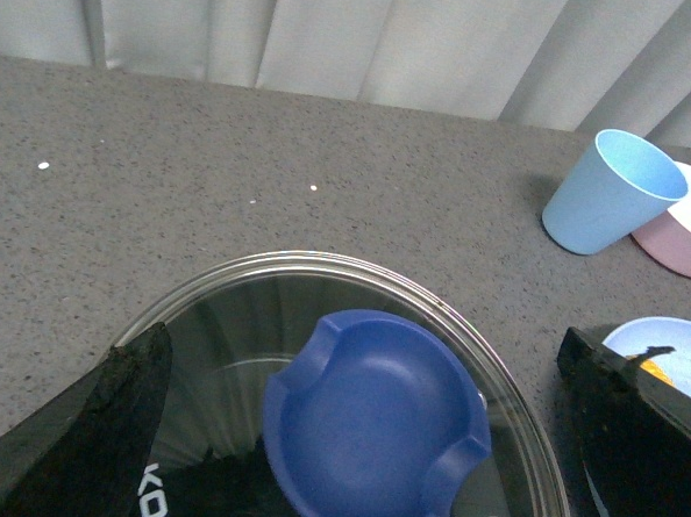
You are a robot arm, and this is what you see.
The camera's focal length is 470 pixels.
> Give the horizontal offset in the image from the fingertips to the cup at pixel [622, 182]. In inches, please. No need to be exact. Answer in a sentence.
The side-to-side move that centers the gripper on the cup at pixel [622, 182] is 8 inches to the right.
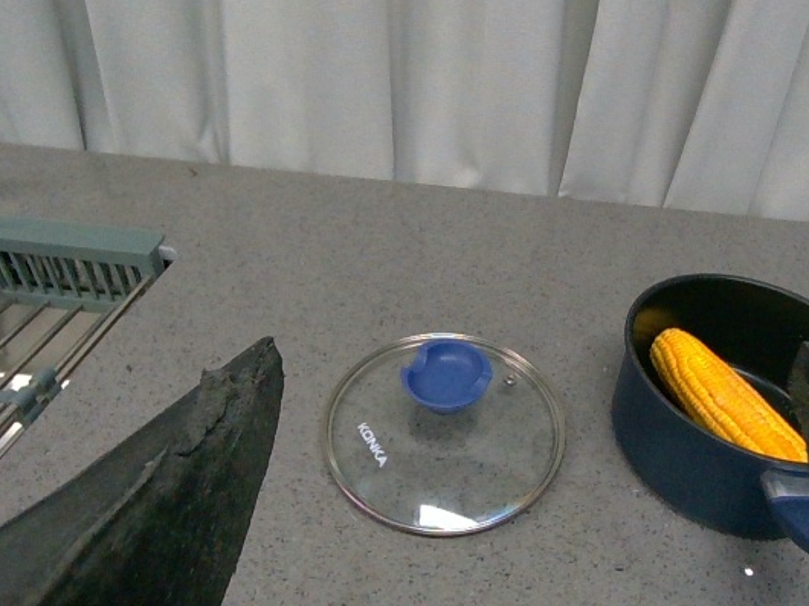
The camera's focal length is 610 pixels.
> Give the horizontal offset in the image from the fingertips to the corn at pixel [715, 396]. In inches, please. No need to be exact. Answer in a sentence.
The side-to-side move that centers the gripper on the corn at pixel [715, 396] is 6 inches to the right.
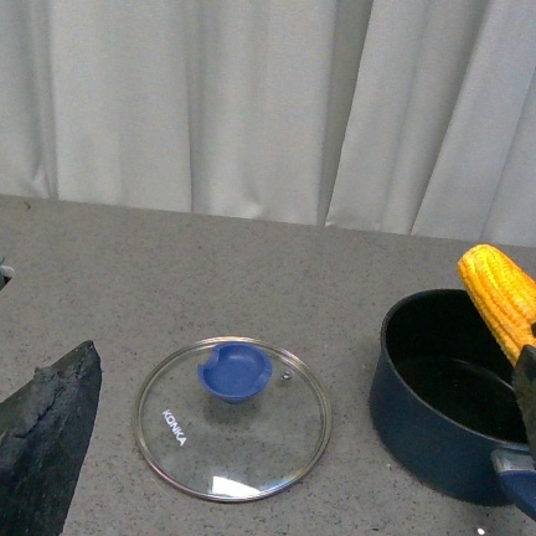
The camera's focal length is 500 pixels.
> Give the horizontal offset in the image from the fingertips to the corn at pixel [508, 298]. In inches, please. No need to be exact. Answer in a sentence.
The side-to-side move that centers the gripper on the corn at pixel [508, 298] is 7 inches to the right.
